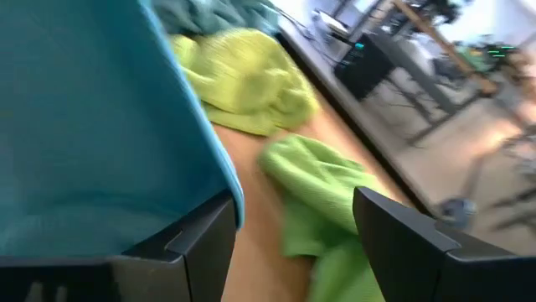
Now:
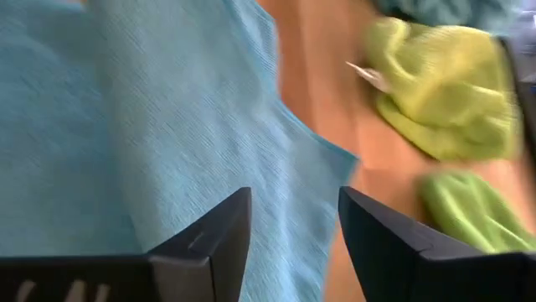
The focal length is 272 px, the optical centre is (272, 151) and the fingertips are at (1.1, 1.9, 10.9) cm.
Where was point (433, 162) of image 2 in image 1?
[262, 139]
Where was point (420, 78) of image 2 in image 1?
[221, 78]
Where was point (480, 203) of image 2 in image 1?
[303, 152]
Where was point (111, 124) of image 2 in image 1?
out of view
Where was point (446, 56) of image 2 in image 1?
[236, 55]
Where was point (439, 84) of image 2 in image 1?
[242, 78]
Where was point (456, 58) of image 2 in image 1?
[246, 54]
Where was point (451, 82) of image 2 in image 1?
[252, 73]
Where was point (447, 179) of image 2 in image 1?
[275, 146]
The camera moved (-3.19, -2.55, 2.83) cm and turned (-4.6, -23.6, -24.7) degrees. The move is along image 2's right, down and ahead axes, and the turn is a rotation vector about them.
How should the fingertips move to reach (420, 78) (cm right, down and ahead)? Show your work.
Same point in image 1: (221, 78)
Lens distortion: small
With the camera's turn undone = (221, 78) rotated by (4.6, 23.6, 24.7) degrees = (374, 61)
Shift in x = 374 - 420 = -46 px
Pixels from centre = 374 - 272 = 102 px
Depth = (focal length · move right - pixels from centre · move ahead) / shift = (272 · (-3.19) - 102 · 2.83) / (-46) = (-867.68 - 288.66) / (-46) = -1156.34 / (-46) = 25.1 cm
Right of the camera ≈ 13.7 cm
Down from the camera ≈ -6.9 cm
Offset = (right, down, depth) - fingertips = (13.7, -6.9, 25.1) - (1.1, 1.9, 10.9) = (12.6, -8.8, 14.2) cm
Between the fingers? no
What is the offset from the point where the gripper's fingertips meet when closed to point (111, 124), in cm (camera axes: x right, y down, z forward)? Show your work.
Same point in image 1: out of view, so can't triangulate
Depth ≈ 16.1 cm
Right of the camera = (x - centre x) · depth / focal length = (111 - 272) · 16.1 / 272 = -9.5 cm
Down from the camera = (y - centre y) · depth / focal length = (124 - 151) · 16.1 / 272 = -1.6 cm
Offset = (right, down, depth) - fingertips = (-9.5, -1.6, 16.1) - (1.1, 1.9, 10.9) = (-10.6, -3.5, 5.2) cm
Between the fingers? no
